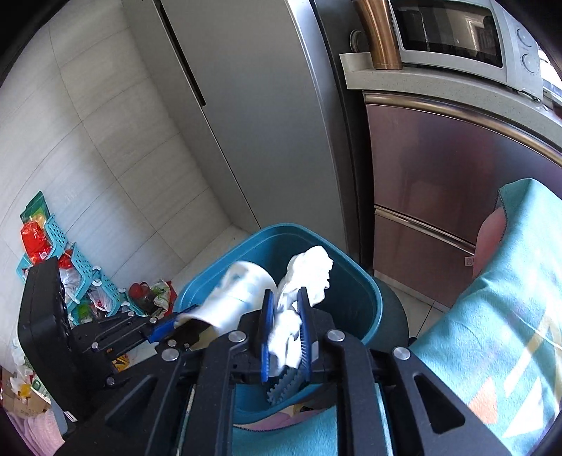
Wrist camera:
Question: Depth of the cabinet located at (456,168) from the viewer? Measure in inches. No need to be exact. Return JSON.
Answer: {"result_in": 12}

Question: Quick one: depth of the crumpled white tissue located at (305,276)? Measure in inches. No need to be exact. Return JSON.
Answer: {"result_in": 5}

Question: What's the z-distance of the bin located at (355,280) from the camera? Measure in inches. No need to be exact. Return JSON.
Answer: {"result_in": 8}

Question: distance from camera to point (227,235)? Measure in inches. No need to be exact. Return JSON.
Answer: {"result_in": 56}

Question: Is point (233,87) or is point (440,127) the farther one from the camera? Return JSON.
Answer: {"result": "point (233,87)"}

Question: Please determine how far apart the crumpled white tissue located at (305,276) and the bin located at (355,280) are. Measure in inches. No need to be exact. Return JSON.
Answer: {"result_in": 4}

Question: Estimate the camera's range to point (325,102). Measure in inches. No need to be exact. Return JSON.
Answer: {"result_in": 14}

Question: Point (327,120) to point (428,344), how far? Measure in inches. No need to be exact. Return JSON.
Answer: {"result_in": 17}

